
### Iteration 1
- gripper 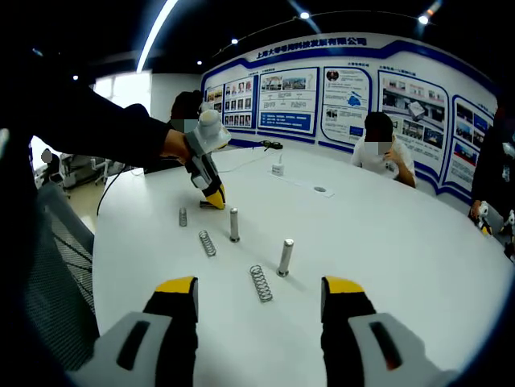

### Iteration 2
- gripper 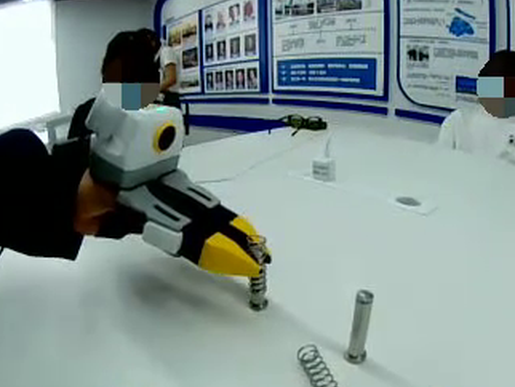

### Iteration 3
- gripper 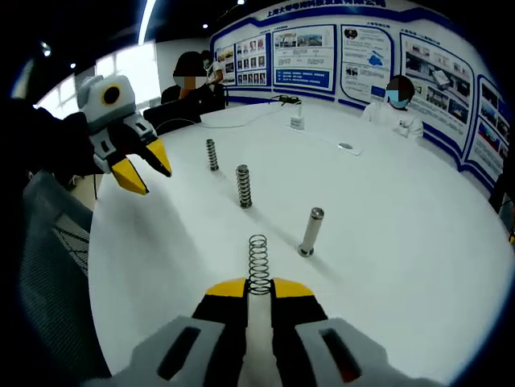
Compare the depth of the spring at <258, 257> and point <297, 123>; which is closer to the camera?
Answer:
spring at <258, 257>
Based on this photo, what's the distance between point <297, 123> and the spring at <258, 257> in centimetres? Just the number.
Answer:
43
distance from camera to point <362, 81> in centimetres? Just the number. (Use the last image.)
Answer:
136
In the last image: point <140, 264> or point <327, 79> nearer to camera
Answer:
point <140, 264>
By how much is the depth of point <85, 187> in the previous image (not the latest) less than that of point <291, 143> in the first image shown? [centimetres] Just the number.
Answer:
225
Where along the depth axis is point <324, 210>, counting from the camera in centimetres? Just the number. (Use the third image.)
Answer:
22
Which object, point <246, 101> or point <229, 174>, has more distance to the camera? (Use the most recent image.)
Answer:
point <246, 101>
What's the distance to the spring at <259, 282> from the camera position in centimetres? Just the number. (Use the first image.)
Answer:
19
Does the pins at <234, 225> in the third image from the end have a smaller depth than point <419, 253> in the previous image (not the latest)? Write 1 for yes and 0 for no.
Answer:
1
